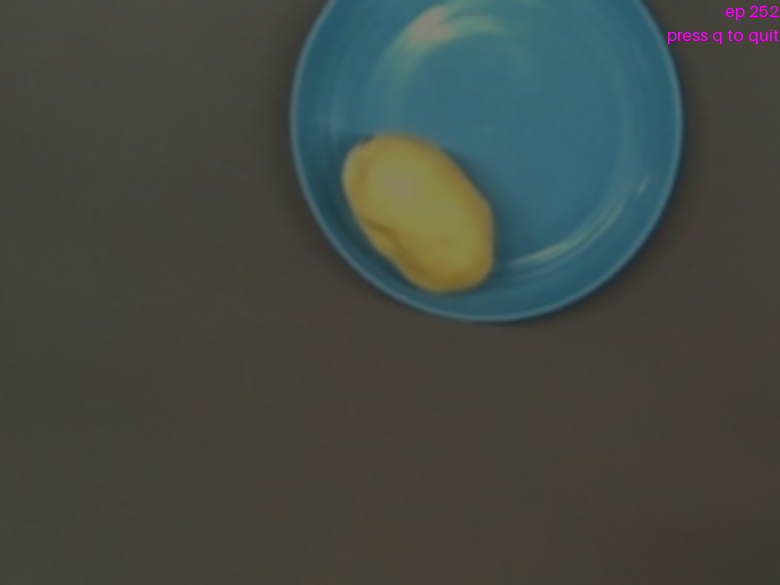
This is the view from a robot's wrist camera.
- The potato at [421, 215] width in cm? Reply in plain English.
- The potato at [421, 215] measures 6.0 cm across.
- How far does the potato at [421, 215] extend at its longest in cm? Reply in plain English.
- From one end to the other, the potato at [421, 215] is roughly 9.2 cm.
